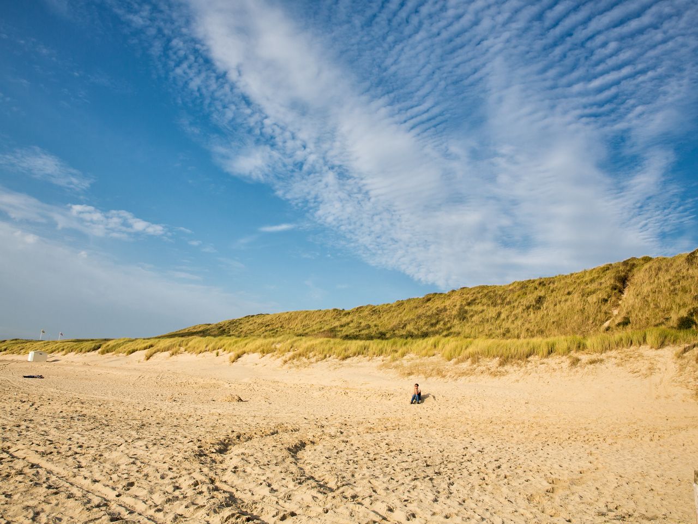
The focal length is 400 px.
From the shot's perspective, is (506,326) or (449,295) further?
(449,295)

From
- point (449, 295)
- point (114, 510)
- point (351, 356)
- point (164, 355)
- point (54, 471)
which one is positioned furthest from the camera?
point (449, 295)

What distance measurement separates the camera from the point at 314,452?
6625mm

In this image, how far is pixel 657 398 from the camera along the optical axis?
408 inches

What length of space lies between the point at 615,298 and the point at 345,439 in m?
18.2

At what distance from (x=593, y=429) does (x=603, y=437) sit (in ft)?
1.94

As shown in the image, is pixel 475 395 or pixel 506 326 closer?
pixel 475 395

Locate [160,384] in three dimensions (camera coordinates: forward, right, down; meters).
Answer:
(17.22, -8.06, 5.24)

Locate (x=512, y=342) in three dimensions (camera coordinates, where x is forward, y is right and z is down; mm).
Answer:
(15562, 6337, 3111)

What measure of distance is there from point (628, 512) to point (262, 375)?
53.0 feet

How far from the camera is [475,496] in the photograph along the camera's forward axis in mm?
5027

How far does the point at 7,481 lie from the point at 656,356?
15004 mm

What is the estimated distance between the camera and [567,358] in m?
13.5

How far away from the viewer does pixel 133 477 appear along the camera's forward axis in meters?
4.96

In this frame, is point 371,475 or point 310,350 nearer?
point 371,475

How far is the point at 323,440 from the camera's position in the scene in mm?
7418

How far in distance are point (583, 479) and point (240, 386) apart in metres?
13.2

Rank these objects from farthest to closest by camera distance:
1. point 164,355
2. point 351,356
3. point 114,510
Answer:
point 164,355, point 351,356, point 114,510

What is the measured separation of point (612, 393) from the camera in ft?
36.6

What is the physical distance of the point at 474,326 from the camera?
76.3ft

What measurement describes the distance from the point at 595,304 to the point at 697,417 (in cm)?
1186

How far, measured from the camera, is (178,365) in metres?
24.0

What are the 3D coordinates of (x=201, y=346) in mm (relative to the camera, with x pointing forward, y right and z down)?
(26375, -9668, 5558)
